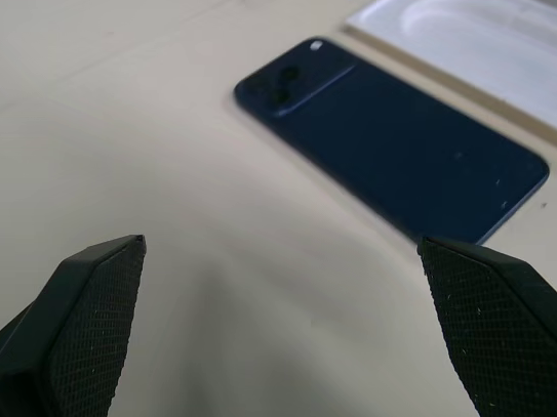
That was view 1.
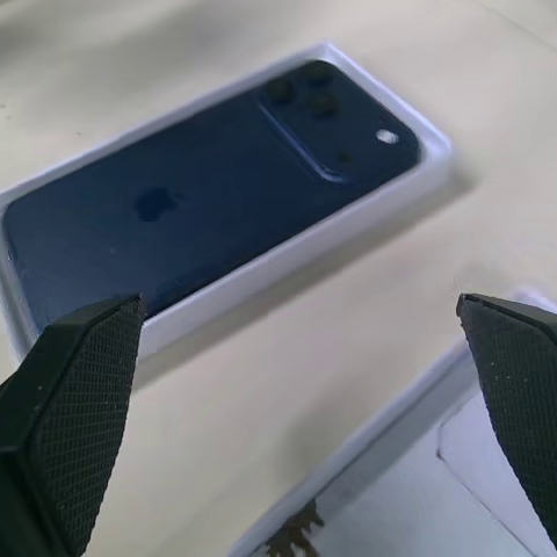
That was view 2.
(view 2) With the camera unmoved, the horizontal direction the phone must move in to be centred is right.
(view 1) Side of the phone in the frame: right.
